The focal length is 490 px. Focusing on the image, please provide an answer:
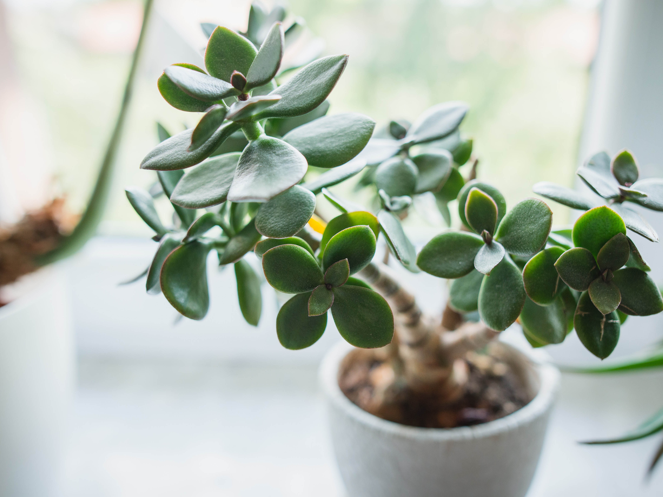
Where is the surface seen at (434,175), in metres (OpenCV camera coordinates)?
(0.07, -0.05, 0.32)

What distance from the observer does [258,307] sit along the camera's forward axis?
1.03 ft

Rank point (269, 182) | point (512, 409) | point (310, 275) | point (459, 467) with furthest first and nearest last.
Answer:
1. point (512, 409)
2. point (459, 467)
3. point (310, 275)
4. point (269, 182)

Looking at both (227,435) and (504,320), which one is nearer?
(504,320)

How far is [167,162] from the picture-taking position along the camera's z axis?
237 millimetres

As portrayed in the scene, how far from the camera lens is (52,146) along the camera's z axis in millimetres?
872

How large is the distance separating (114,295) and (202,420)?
0.24 m

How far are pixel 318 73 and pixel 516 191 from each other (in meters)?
0.64

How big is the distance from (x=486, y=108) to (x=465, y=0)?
165mm

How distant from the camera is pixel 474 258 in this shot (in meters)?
0.26

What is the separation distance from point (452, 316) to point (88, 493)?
1.58 ft

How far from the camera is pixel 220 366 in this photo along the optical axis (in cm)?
80

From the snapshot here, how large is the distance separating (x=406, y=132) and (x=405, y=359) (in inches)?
8.2

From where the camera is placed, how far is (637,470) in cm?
56

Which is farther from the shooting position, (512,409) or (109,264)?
(109,264)

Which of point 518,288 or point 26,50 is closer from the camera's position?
point 518,288

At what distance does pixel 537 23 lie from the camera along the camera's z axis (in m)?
0.70

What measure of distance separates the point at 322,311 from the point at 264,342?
0.58 m

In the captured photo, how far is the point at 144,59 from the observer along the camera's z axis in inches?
21.8

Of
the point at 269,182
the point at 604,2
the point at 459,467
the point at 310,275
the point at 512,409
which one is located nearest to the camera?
the point at 269,182

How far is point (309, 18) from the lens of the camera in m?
0.74

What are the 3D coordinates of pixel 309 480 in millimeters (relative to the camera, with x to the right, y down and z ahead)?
(-25, 282, 595)

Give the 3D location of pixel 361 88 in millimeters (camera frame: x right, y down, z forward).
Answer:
(50, -257, 782)
